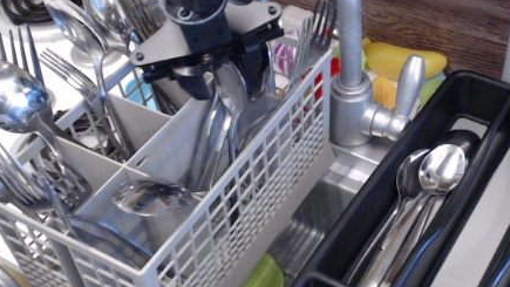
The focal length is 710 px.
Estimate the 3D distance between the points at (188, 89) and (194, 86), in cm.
0.5
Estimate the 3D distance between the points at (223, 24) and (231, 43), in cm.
3.9
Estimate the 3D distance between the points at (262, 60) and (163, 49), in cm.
7.0
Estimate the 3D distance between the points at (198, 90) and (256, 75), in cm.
4.3
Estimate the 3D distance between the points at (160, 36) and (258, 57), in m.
0.068
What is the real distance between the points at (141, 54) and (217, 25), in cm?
5.8
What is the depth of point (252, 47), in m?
0.483
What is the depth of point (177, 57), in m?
0.466
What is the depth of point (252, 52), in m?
0.486
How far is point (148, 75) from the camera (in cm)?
47.9
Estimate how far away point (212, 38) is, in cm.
45.8
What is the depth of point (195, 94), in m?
0.508
